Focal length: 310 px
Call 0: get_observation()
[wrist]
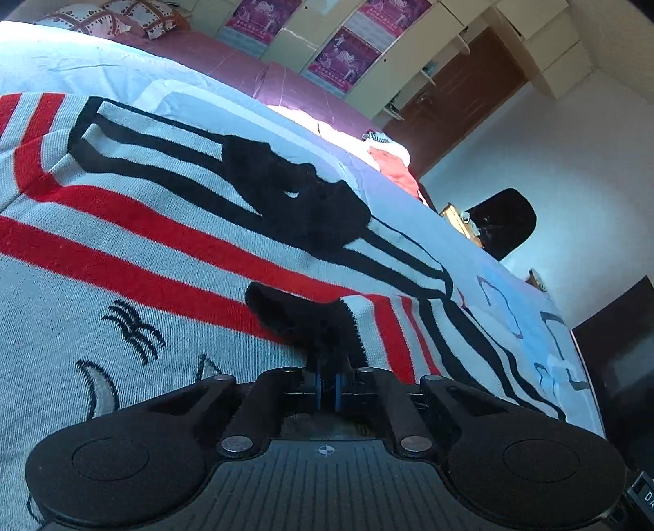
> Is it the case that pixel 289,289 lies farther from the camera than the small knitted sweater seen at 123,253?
yes
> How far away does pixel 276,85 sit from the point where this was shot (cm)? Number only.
118.9
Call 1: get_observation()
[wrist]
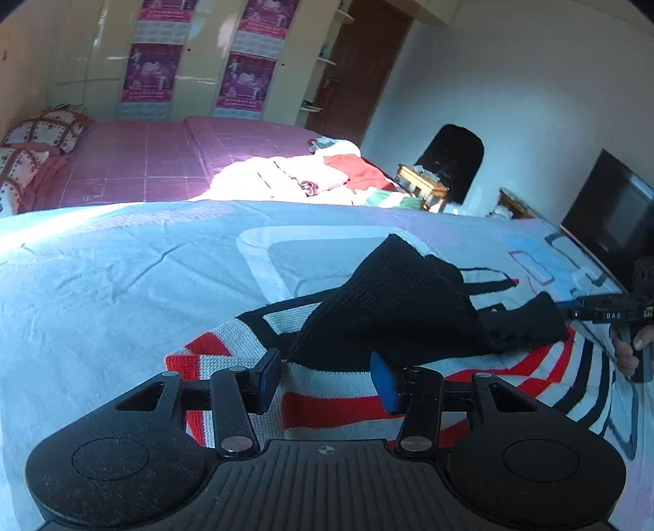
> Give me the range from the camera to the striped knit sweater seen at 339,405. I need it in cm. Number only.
16.3
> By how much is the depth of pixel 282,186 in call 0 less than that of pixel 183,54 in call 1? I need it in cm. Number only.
132.3
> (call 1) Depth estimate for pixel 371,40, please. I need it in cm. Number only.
256.4
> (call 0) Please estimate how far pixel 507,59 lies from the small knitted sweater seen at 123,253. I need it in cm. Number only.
385.7
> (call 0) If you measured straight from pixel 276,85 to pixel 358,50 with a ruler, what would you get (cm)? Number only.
127.9
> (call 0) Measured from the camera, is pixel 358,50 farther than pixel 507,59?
no
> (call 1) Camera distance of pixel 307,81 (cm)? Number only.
221.3
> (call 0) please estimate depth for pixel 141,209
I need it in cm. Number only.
13.8
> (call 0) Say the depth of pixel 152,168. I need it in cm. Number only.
15.5
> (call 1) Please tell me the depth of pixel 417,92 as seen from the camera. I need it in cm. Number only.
285.3
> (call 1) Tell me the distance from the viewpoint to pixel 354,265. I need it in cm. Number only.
29.1
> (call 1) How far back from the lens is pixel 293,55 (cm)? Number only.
197.0
